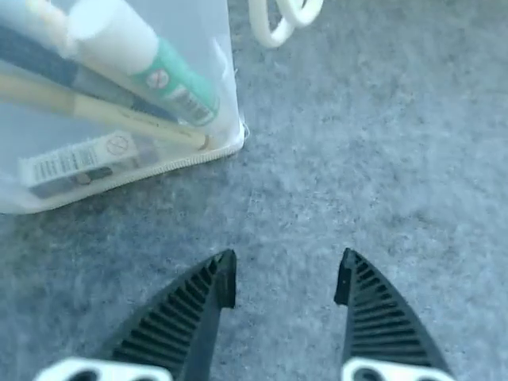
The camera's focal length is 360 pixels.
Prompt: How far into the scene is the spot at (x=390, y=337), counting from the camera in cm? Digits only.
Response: 8

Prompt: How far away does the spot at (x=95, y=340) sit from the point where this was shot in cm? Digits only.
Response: 15

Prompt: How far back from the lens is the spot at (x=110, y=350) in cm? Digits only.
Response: 8

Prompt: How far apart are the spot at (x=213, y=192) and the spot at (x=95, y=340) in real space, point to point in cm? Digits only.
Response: 9

